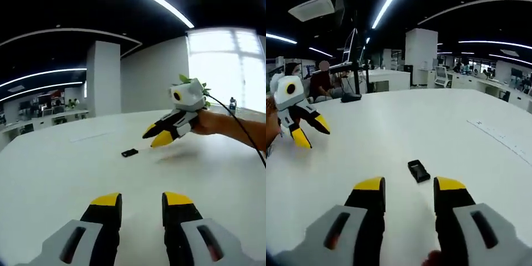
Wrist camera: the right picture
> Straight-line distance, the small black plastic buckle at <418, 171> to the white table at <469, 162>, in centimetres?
About 9 cm.
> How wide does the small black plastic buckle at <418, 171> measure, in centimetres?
Approximately 2 cm.
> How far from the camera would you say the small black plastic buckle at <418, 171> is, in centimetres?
Close to 16 cm.
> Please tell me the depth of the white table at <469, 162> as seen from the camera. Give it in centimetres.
Somewhere near 19 cm.
